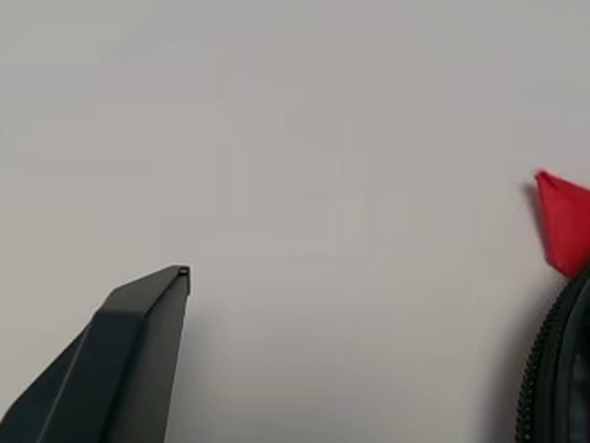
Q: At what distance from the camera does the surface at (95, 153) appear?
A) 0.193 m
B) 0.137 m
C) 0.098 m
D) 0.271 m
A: A
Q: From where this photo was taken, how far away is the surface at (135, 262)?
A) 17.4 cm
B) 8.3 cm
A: A
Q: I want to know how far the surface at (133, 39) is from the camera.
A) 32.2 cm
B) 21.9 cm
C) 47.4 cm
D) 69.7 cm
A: B
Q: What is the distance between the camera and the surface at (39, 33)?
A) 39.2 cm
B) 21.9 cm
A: B
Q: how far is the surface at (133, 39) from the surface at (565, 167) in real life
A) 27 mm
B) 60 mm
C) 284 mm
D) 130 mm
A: D
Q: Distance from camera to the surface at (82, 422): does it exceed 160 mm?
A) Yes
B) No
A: B
